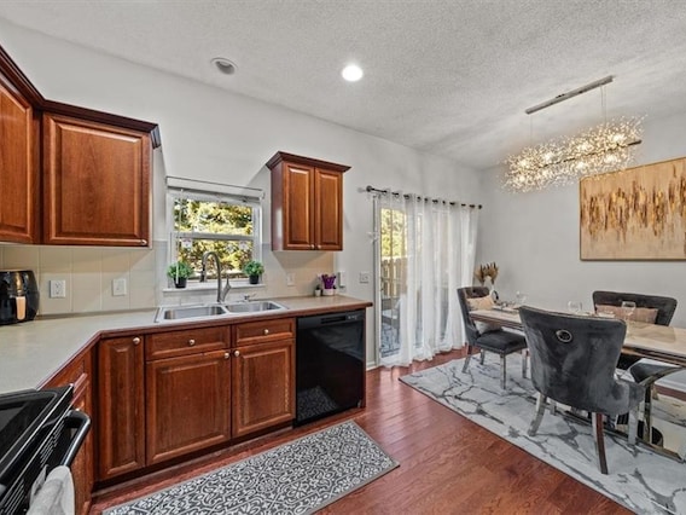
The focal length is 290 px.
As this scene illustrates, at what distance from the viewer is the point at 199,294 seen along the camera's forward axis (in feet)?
8.14

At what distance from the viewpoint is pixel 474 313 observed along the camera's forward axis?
2868 mm

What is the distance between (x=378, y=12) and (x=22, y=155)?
84.7 inches

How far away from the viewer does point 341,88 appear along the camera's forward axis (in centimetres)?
257

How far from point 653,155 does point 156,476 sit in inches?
204

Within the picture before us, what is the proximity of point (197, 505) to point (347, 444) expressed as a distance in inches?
37.3

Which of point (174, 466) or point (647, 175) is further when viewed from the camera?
point (647, 175)

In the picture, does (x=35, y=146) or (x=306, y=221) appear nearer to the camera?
(x=35, y=146)

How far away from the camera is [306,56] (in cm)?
215

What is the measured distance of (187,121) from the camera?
2466mm

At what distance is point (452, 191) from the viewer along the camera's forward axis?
4356 millimetres

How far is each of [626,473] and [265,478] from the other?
7.18ft

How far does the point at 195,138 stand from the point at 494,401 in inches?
137

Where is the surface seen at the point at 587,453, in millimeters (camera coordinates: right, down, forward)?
(1628, 1304, 1943)

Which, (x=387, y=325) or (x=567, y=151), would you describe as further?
(x=387, y=325)

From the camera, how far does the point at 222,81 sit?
2.49m

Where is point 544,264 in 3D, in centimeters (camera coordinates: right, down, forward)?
(275, 9, 400)

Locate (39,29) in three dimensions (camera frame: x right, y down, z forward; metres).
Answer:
(-2.00, -1.50, 1.96)

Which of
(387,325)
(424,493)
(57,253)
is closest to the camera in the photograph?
(424,493)

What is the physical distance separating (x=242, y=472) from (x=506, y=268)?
4214 millimetres

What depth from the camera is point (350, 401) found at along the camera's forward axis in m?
2.47

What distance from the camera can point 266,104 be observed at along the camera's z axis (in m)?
2.81

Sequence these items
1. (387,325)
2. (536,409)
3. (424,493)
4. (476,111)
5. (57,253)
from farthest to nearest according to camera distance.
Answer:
(387,325), (476,111), (536,409), (57,253), (424,493)
